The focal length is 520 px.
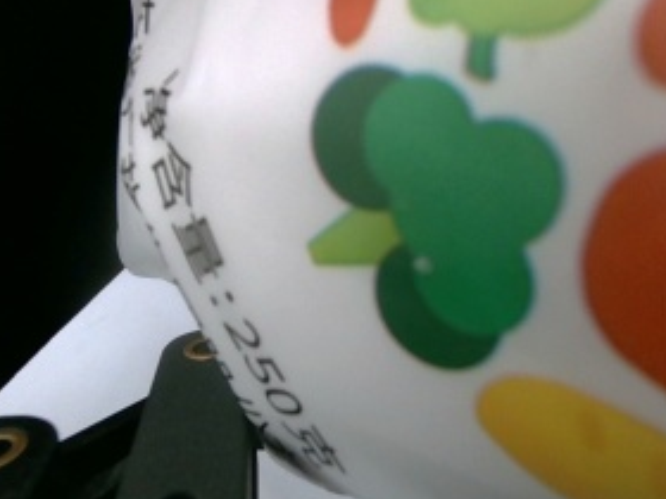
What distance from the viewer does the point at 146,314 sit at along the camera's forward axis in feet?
1.074

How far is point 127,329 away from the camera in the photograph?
1.077 ft

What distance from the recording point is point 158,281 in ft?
1.152

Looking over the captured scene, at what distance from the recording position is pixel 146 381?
0.277 metres

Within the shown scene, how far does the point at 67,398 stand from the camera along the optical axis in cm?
31.0

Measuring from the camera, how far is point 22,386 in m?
0.354

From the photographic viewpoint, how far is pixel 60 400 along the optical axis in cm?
31.2
